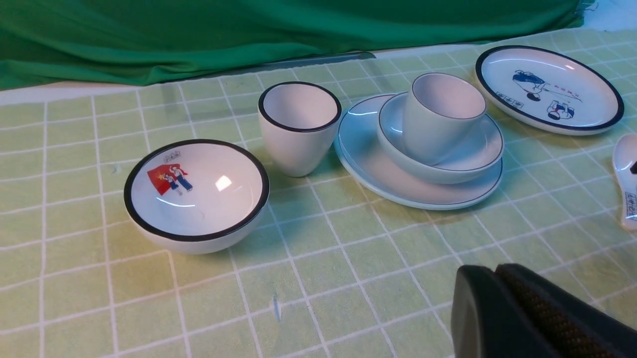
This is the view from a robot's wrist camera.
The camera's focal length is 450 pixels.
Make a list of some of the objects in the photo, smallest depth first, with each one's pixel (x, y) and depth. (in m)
- white bowl: [196, 196]; 0.406 m
- white cup: [298, 121]; 0.446 m
- white cup: [441, 109]; 0.447 m
- white bowl: [482, 148]; 0.452 m
- white plate: [358, 147]; 0.477 m
- green cloth: [141, 42]; 0.534 m
- white plate: [546, 90]; 0.609 m

